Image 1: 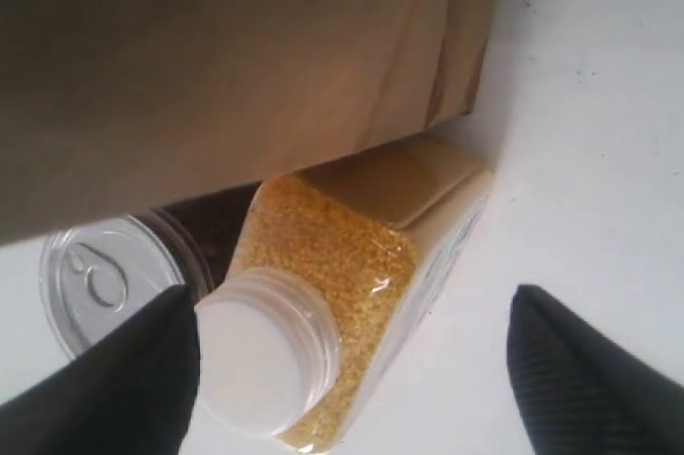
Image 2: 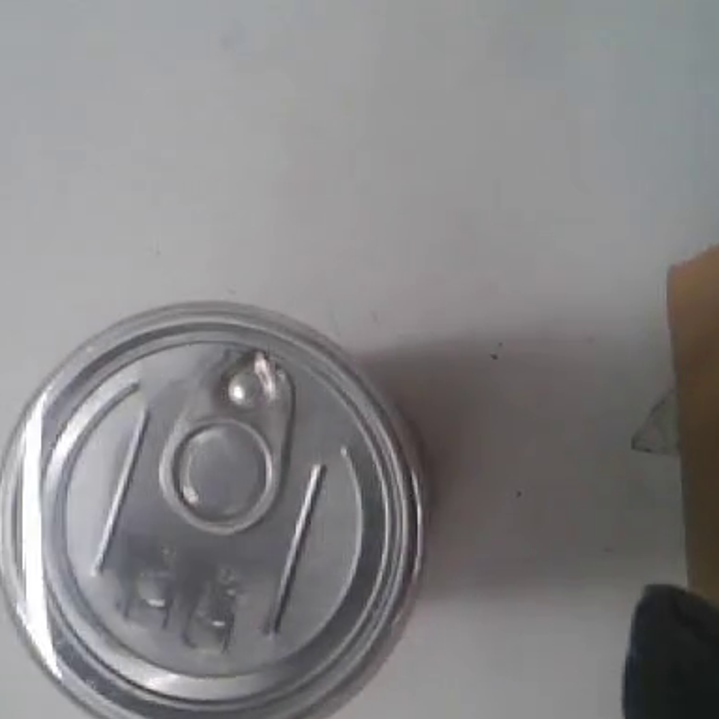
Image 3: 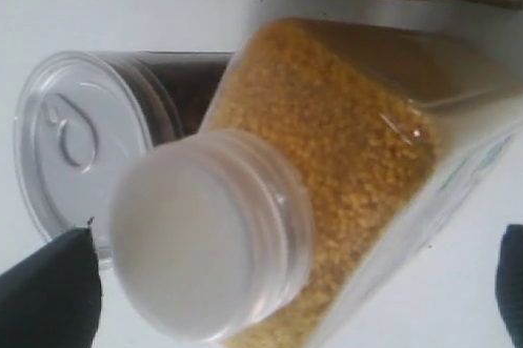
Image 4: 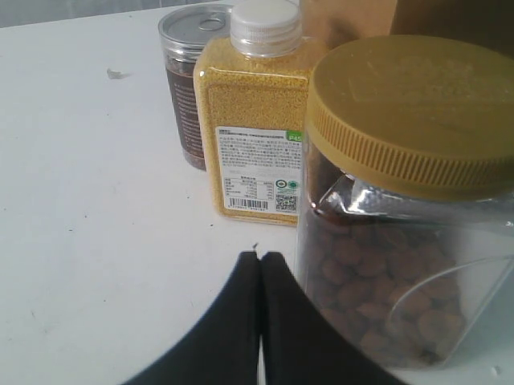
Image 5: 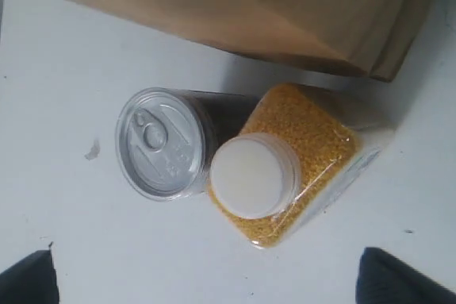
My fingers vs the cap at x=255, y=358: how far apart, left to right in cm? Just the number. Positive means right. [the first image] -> -2.4
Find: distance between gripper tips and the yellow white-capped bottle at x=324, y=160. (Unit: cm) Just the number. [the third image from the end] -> 2.8
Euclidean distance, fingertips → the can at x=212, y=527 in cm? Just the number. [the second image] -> 4.0
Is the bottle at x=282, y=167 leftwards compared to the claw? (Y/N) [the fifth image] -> N
